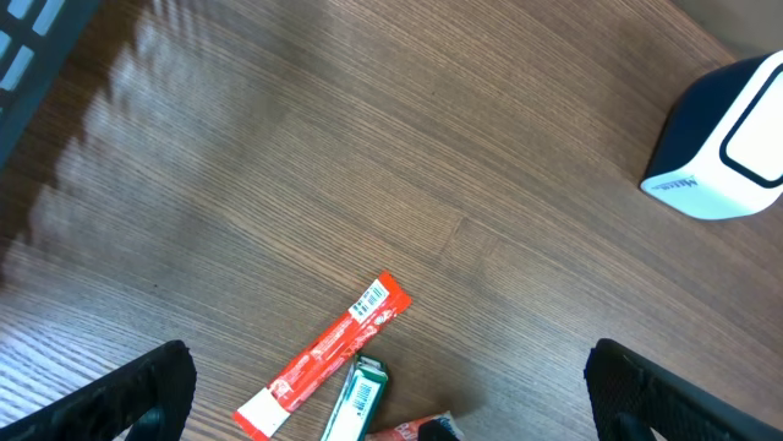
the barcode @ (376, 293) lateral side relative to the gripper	left
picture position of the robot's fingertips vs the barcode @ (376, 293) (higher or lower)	lower
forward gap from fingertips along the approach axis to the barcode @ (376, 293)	18 centimetres
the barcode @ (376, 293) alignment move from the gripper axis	left: 1 centimetre, down: 12 centimetres
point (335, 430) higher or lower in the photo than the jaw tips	lower
